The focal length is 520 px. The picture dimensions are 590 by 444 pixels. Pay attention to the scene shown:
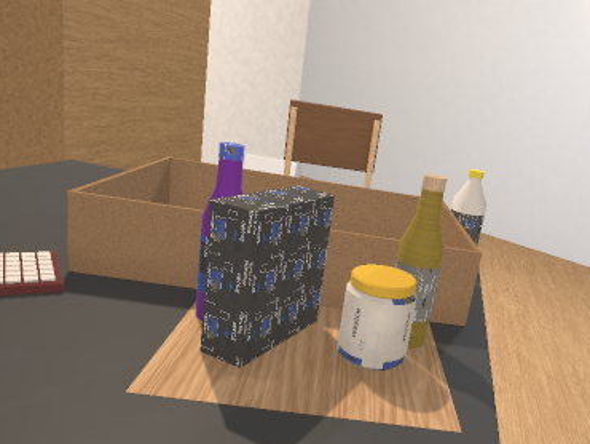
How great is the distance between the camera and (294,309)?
677mm

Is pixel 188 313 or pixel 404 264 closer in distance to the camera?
pixel 404 264

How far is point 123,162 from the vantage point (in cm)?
202.7

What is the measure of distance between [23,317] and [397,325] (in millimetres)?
448

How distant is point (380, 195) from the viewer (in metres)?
1.139

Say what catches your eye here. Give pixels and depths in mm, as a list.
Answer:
- bottle [423, 254]: 654 mm
- box [263, 270]: 596 mm
- jar [377, 317]: 600 mm

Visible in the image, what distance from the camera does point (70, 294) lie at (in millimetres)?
754

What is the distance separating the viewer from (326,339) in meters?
0.692

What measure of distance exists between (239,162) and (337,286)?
0.794 ft

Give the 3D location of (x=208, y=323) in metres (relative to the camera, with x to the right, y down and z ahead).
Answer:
(-0.097, 0.117, 0.619)

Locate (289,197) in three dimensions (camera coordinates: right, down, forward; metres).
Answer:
(-0.004, -0.029, 0.647)

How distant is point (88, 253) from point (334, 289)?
1.185ft

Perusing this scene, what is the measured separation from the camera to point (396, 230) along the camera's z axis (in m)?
1.153

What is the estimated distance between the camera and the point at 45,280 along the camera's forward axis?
75.4cm

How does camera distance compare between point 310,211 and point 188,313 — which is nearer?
point 310,211

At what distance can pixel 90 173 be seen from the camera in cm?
149.1

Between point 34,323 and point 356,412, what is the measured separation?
39.7 centimetres
